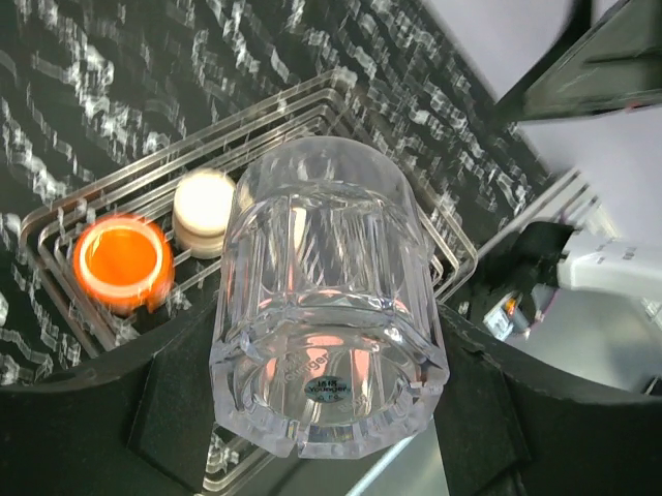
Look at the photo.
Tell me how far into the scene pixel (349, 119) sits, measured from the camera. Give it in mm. 626
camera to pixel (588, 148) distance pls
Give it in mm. 733
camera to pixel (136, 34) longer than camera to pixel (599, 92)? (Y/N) Y
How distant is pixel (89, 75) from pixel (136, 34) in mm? 90
